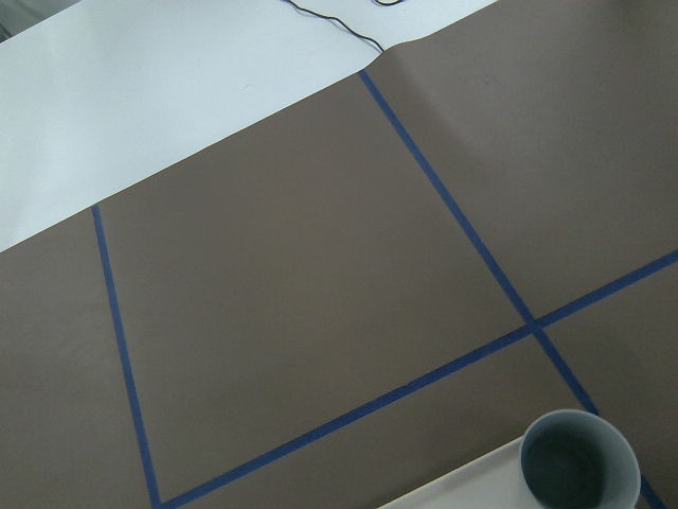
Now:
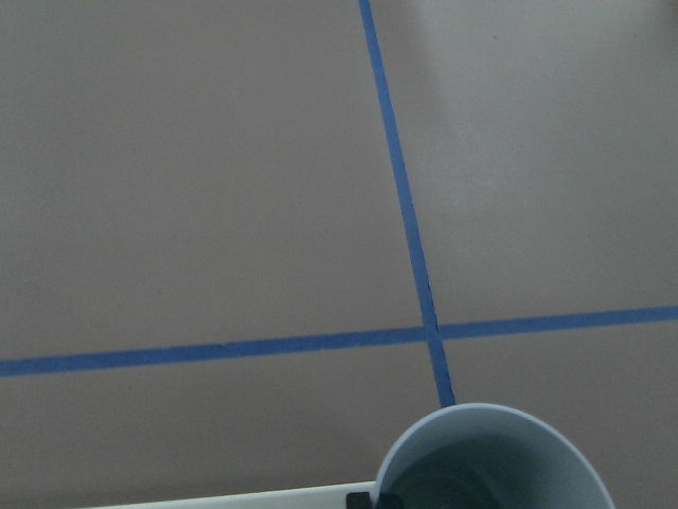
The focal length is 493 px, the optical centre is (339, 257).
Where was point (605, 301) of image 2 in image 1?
[643, 256]
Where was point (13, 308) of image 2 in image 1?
[279, 411]
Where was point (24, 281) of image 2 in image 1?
[276, 393]
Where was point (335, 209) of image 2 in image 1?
[434, 268]
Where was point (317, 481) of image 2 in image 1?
[501, 445]
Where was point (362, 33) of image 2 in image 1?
[392, 127]
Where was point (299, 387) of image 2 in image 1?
[465, 393]
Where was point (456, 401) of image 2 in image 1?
[566, 364]
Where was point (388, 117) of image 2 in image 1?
[438, 185]
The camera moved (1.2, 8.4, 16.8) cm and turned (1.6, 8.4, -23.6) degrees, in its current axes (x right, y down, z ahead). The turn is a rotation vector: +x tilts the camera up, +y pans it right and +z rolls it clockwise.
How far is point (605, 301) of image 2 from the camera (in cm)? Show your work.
In image 1: (643, 256)
Lens distortion: small
Corrected for the turn = (643, 256) rotated by (-1.6, -8.4, 23.6) degrees = (528, 368)
Disparity in x = 528 - 605 = -77 px
Pixels from centre = 528 - 339 = 189 px
Depth = (focal length * move right - pixels from centre * move ahead) / disparity = (493 * 1.2 - 189 * 16.8) / (-77) = (591.6 - 3175.2) / (-77) = -2583.6 / (-77) = 33.6 cm
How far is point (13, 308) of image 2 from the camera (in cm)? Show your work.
In image 1: (279, 411)
Lens distortion: small
Corrected for the turn = (279, 411) rotated by (-1.6, -8.4, 23.6) degrees = (142, 378)
Disparity in x = 142 - 13 = 129 px
Pixels from centre = 142 - 339 = -197 px
Depth = (focal length * move right - pixels from centre * move ahead) / disparity = (493 * 1.2 - (-197) * 16.8) / 129 = (591.6 - (-3309.6)) / 129 = 3901.2 / 129 = 30.2 cm
